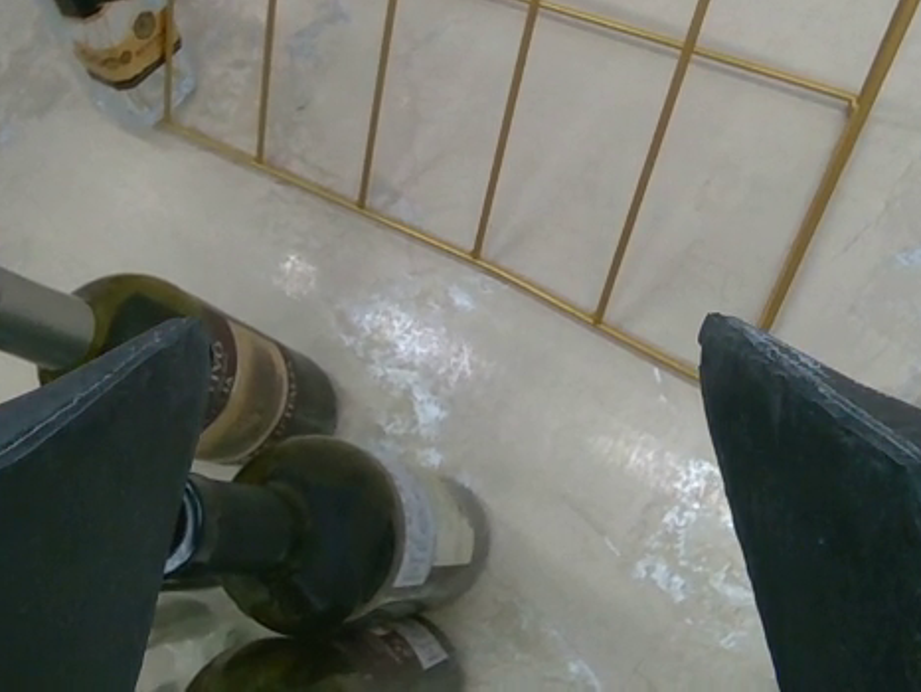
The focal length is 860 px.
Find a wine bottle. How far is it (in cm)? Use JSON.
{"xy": [338, 538], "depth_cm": 30.6}
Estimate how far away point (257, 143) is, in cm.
61.5
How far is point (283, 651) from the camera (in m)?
0.320
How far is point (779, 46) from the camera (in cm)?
55.5
